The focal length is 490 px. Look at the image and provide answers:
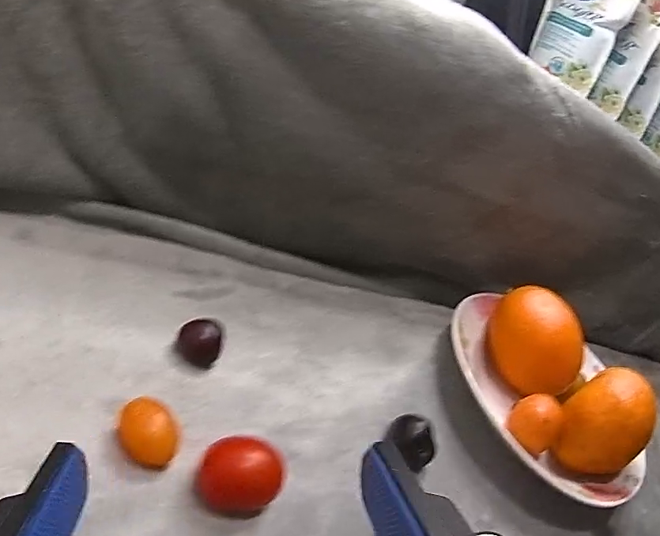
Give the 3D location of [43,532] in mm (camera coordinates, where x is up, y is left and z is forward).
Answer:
(-51, 53, 71)

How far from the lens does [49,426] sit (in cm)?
16.3

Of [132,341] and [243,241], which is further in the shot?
[243,241]

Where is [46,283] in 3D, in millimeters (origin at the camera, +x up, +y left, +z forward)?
(-6, 147, 223)

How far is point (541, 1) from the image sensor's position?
540 mm

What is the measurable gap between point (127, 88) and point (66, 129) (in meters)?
0.05

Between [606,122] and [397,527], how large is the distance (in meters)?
0.35

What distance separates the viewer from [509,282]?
0.38 metres

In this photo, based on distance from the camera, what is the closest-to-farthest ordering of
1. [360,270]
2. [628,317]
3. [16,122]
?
[16,122], [360,270], [628,317]

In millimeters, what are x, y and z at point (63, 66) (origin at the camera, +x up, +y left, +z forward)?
(122, 145, 232)

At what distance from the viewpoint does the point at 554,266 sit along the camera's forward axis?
37.8 cm

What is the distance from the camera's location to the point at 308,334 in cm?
27.8

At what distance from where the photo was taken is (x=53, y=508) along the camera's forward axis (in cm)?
7.8

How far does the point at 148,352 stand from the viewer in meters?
0.22

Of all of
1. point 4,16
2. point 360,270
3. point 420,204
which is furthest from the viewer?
point 360,270

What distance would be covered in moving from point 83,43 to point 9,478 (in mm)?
228

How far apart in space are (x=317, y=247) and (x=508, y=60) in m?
0.18

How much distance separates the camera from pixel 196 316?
252 mm

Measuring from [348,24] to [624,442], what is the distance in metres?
0.28

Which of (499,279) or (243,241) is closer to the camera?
(243,241)

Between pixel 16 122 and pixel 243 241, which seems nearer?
pixel 16 122

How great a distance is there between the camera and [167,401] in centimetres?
20.1

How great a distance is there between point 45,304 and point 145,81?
0.441ft
